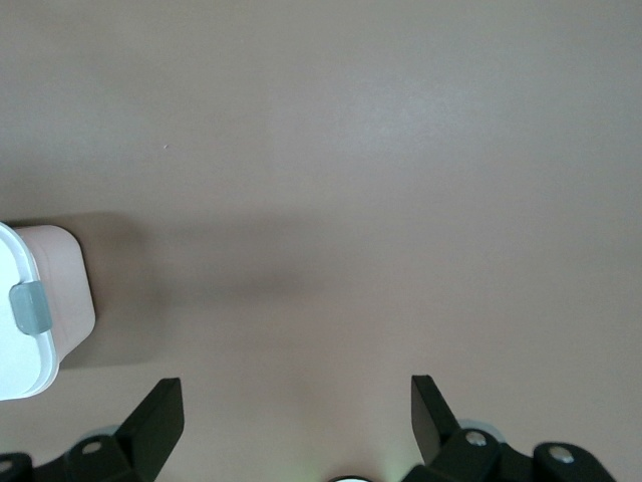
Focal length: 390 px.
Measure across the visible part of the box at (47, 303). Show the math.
Real size ≈ 22.4 cm
Opposite edges: (47, 226), (47, 387)
Size in the image = 387 − 226 = 161 px
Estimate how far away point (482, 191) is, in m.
0.58
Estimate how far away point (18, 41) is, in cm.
55.2
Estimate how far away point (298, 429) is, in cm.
67.5
